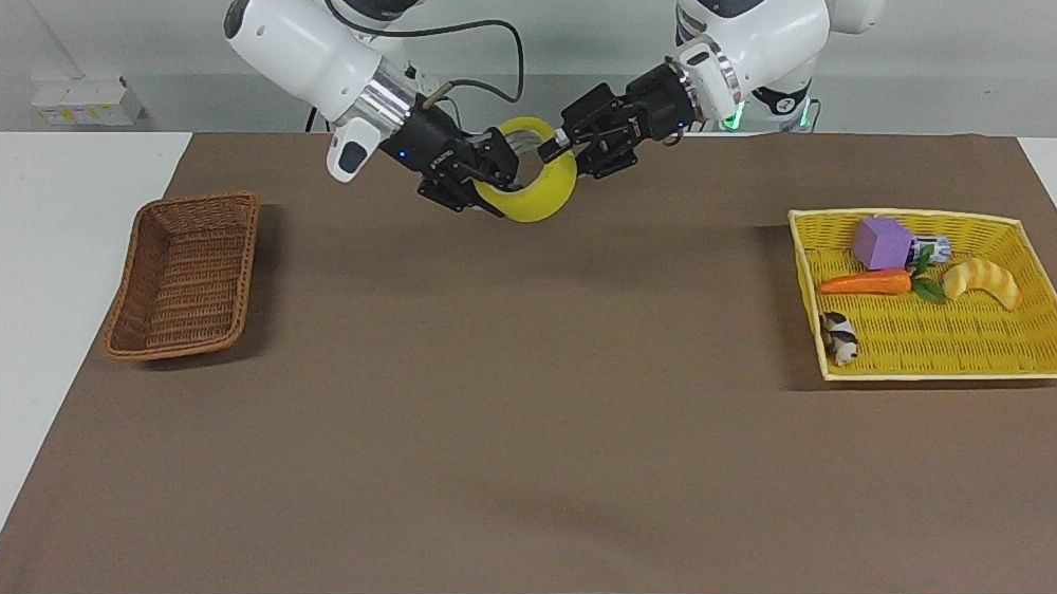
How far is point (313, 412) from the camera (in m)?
0.911
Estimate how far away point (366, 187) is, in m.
1.167
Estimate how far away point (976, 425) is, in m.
0.914
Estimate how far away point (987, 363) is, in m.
0.964
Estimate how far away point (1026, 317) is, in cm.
100.0
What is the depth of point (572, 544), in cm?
80.4
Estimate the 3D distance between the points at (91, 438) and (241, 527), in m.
0.261
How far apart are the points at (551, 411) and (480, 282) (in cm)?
24.9
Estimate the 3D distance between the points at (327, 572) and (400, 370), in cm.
27.4
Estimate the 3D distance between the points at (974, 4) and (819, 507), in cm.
155.1
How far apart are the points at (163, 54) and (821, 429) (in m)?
1.922
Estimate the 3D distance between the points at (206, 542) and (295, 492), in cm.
11.4
